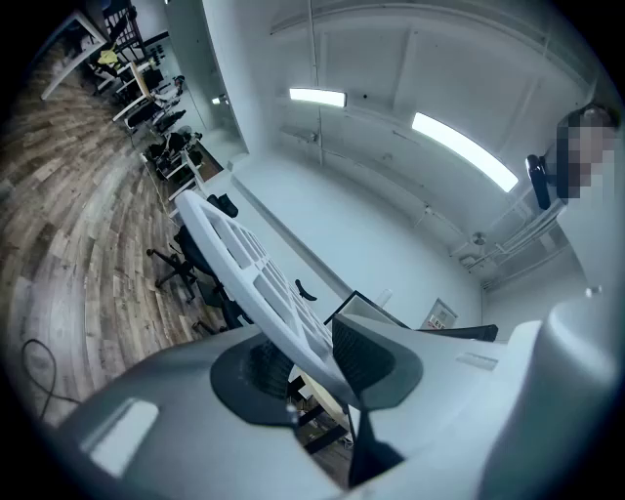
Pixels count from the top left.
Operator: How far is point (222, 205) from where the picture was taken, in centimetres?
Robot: About 167.6 cm from the camera.
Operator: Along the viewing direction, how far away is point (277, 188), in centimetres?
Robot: Estimated at 269.0 cm.
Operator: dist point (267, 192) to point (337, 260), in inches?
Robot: Best guess: 72.8 in.
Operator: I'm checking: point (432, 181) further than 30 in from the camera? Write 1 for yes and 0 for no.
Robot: 1
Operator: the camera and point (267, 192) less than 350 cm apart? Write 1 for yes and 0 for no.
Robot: 1
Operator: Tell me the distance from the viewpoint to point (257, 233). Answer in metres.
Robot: About 2.382 m.
